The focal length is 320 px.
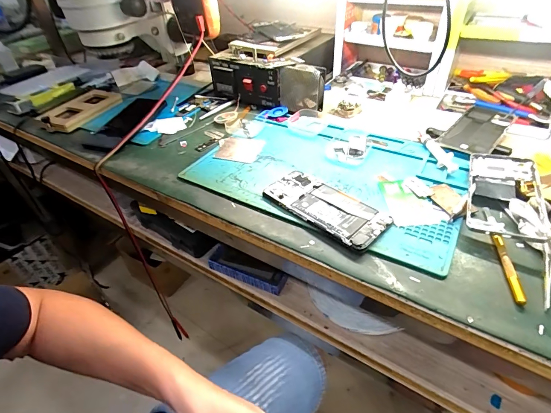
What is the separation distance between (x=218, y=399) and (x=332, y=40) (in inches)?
26.91

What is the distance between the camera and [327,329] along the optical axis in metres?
0.453

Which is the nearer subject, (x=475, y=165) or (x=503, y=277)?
(x=503, y=277)

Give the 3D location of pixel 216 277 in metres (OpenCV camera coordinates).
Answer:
(-0.099, 0.120, 0.540)

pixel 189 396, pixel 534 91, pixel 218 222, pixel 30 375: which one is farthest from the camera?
pixel 30 375

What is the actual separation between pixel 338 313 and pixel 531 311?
0.737 feet

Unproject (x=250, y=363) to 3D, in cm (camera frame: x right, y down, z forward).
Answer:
(-4.0, 24.9, 51.1)

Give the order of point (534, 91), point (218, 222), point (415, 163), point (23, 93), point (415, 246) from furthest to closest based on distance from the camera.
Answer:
1. point (23, 93)
2. point (534, 91)
3. point (415, 163)
4. point (218, 222)
5. point (415, 246)

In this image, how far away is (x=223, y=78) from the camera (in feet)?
2.156

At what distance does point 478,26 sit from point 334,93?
275 millimetres

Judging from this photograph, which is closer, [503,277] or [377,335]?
[503,277]

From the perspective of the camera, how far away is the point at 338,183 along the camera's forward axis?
457 mm

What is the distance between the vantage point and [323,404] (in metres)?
0.916

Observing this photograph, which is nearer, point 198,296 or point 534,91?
point 534,91

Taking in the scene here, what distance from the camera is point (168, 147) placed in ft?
1.835

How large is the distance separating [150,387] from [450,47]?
0.732 m

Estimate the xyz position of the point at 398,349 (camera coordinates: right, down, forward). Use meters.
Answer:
(0.163, 0.189, 0.427)

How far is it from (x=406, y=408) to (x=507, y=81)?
2.852ft

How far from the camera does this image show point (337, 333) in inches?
17.64

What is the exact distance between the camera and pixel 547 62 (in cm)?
63.8

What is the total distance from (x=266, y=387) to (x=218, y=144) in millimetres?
388

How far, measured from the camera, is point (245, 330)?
3.487ft

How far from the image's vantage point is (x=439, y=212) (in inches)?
15.69
